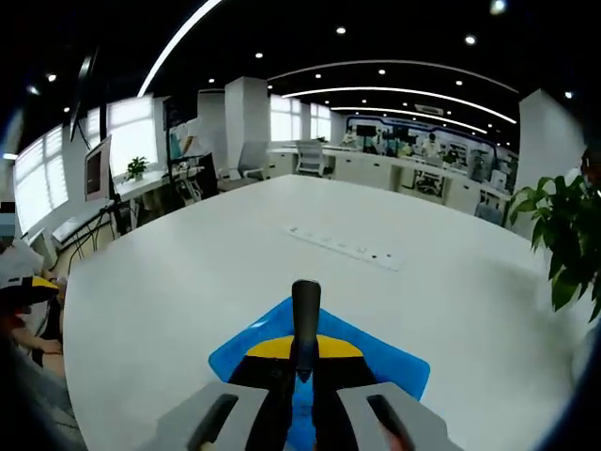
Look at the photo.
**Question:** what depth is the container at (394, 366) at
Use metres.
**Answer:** About 0.15 meters.

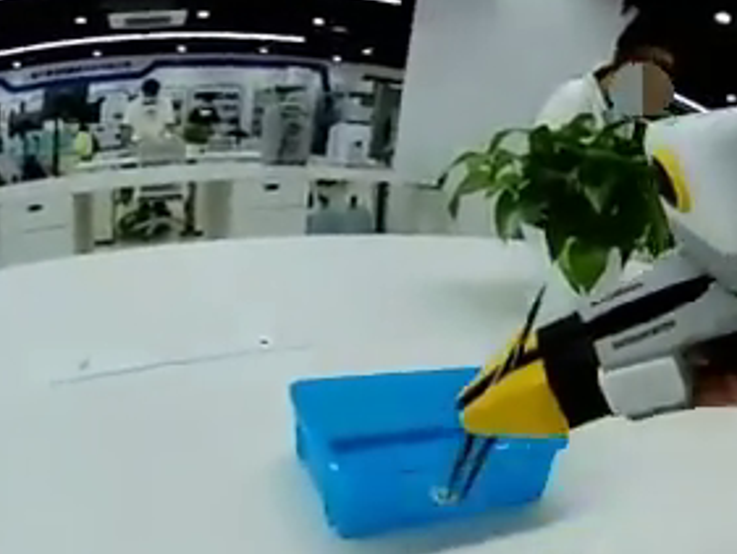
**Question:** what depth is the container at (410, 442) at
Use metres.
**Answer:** About 0.41 meters.

